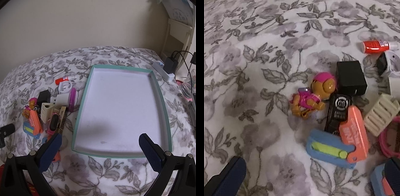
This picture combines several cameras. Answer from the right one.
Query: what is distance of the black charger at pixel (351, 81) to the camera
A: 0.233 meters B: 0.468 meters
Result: A
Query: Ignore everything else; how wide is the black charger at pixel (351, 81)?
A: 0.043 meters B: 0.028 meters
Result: A
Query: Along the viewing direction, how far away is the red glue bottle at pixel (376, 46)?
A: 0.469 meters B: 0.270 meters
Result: B
